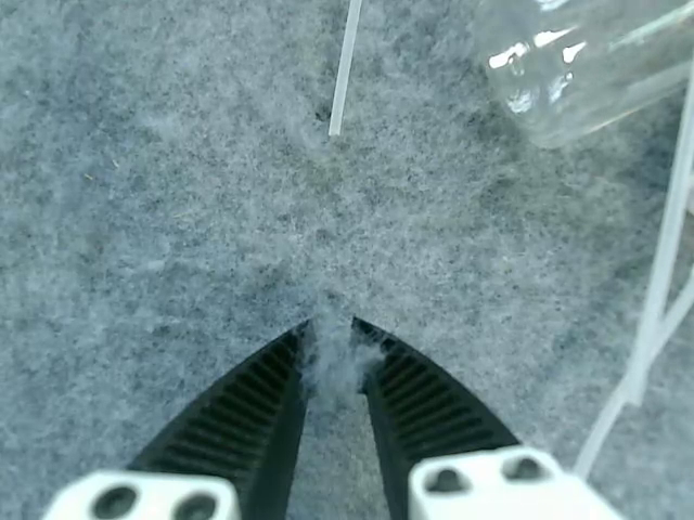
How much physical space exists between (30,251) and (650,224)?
0.173 m

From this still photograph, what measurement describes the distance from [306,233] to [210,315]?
3.6cm

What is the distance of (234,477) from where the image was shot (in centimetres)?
8.0

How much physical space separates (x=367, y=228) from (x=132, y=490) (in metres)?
0.083

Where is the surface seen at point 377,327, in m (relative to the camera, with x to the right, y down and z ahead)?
(0.008, 0.018, 0.128)

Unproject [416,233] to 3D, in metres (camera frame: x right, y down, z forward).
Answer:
(0.019, -0.007, 0.131)

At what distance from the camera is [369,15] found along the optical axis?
13.5cm

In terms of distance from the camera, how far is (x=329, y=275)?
134 millimetres

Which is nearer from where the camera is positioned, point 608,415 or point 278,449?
point 278,449

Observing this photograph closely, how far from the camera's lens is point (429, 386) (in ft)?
0.334

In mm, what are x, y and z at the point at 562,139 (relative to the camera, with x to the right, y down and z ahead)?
(55, -31, 126)

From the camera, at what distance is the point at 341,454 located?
0.435ft

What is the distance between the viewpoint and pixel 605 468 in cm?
12.1

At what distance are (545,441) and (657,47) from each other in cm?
10.3

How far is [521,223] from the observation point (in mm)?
127

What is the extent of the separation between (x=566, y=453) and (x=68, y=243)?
150mm

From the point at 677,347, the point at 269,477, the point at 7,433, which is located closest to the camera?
the point at 269,477

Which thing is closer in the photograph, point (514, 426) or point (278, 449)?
point (278, 449)

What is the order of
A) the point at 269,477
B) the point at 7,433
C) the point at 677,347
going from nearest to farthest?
the point at 269,477 < the point at 677,347 < the point at 7,433

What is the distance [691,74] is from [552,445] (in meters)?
0.099

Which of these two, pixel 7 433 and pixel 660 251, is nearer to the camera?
pixel 660 251

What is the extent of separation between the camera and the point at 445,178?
0.130 meters

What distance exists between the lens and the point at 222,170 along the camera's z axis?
14.0 centimetres
